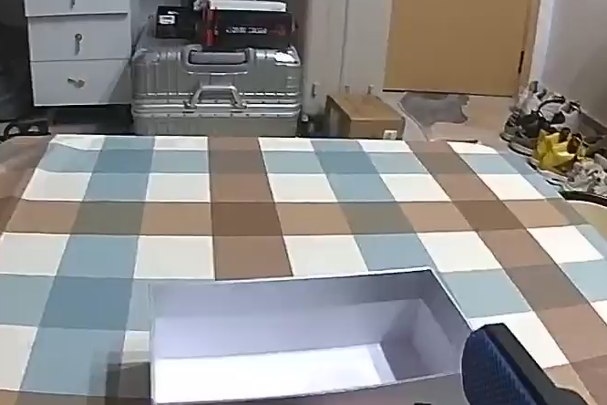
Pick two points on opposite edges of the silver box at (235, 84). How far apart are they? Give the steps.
True size ≈ 47.0 cm
Edges: (132, 84), (301, 85)
Size in the image = sqrt((301 - 132)^2 + (85 - 84)^2) = 169 px
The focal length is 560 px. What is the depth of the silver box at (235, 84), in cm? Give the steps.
Distance = focal length * true size / size in the image = 560 * 47.0 / 169 = 155.7 cm
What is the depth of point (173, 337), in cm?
34.4
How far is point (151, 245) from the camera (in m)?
0.48
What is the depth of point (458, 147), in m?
0.70
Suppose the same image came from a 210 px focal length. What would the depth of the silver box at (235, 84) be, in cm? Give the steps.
Distance = focal length * true size / size in the image = 210 * 47.0 / 169 = 58.4 cm
